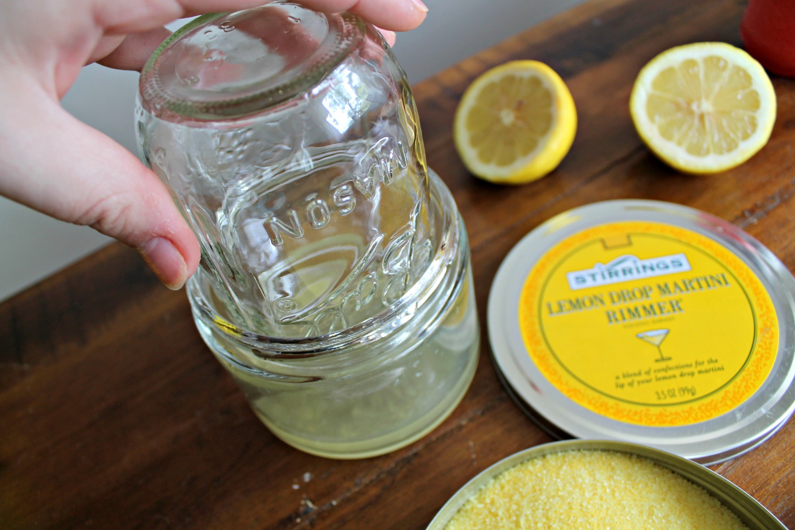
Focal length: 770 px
What is the distance between the jar base near (x=385, y=439) and the yellow label near (x=648, y=324), measured point to point? Answer in a sentence.
It comes to 0.103 meters.
Roughly how far is the halved lemon near (x=703, y=107) from the lemon rind near (x=679, y=152) in the actual scene? Tell me briefly.
Best guess: 0.020 meters.
In the actual world, pixel (x=123, y=223) is how far from pixel (x=459, y=350)? Tell me briefly.
Somewhere around 0.124 meters.
How far into the scene is the yellow label, counting from the camera? Answer in a sentence.
The camera is 0.278 meters from the yellow label.
Depth reading at the halved lemon near (x=703, y=107)? Tell me briefly.
Depth: 0.315 meters.
how about the jar base near (x=385, y=439), is it farther than 0.1 meters from the camera
yes
How far is the lemon rind near (x=679, y=152) from me, looking through this camera? Answer in a sentence.
The camera is 0.316 meters from the lemon rind near (x=679, y=152).
camera to pixel (x=653, y=324) distance pls
Answer in a sentence.
It's about 0.278 meters away.
